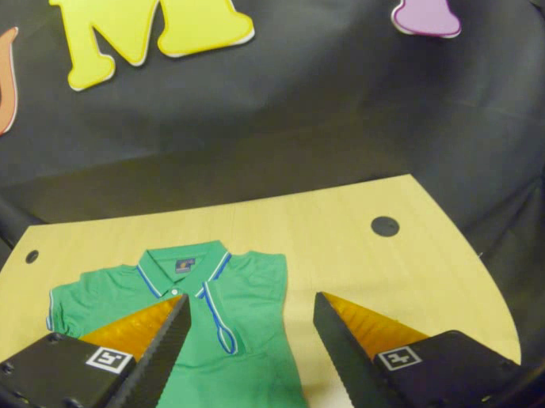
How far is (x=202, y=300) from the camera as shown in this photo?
36.0 centimetres

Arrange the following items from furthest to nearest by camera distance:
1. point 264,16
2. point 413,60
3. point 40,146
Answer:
point 40,146 > point 413,60 > point 264,16

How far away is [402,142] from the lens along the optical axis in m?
0.46

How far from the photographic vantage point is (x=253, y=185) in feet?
1.68

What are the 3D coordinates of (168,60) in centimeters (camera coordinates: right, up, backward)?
(-15.2, 24.3, -29.8)

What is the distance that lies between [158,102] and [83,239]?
1.353 feet

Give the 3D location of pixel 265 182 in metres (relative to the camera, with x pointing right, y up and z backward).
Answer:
(-0.013, 0.050, -0.508)

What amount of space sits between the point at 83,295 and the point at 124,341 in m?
0.41

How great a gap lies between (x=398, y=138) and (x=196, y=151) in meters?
0.39

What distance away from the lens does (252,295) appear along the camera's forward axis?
14.37 inches

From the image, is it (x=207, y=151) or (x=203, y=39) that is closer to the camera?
(x=203, y=39)

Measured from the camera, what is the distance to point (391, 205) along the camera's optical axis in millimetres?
491

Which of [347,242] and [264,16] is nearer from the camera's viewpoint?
[264,16]

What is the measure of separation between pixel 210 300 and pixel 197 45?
43.6 cm

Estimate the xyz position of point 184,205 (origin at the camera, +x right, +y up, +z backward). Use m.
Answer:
(-0.193, -0.007, -0.532)

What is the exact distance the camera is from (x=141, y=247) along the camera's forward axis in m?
0.46

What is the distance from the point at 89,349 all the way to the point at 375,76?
0.47 m

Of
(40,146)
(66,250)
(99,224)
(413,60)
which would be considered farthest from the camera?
(99,224)

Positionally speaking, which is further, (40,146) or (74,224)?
(74,224)

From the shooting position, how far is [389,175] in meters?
0.56

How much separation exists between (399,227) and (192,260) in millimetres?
391

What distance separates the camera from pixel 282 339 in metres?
0.30

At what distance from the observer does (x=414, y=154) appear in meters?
0.49
